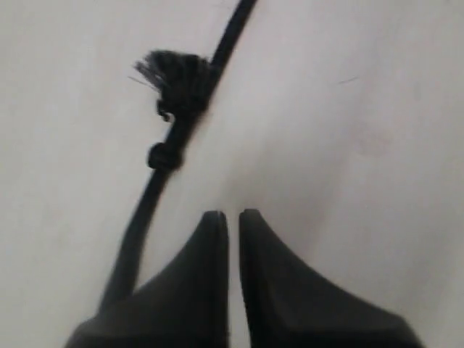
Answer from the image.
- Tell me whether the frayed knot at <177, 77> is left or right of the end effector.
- left
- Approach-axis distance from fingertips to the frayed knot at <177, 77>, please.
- 4.2 inches
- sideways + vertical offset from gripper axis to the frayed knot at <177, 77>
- 1.3 inches left, then 1.7 inches up
